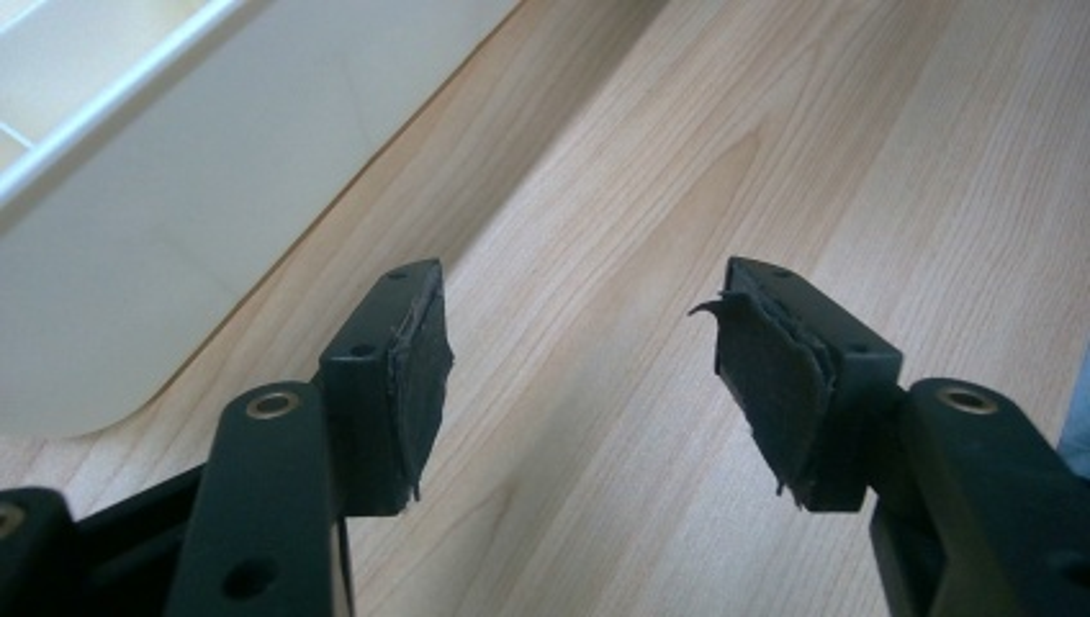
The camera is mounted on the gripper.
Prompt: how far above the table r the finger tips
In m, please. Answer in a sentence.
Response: I'd estimate 0.06 m.

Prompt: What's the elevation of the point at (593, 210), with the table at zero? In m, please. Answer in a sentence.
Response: It's 0.00 m up.

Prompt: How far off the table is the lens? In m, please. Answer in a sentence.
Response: The camera is at 0.15 m.

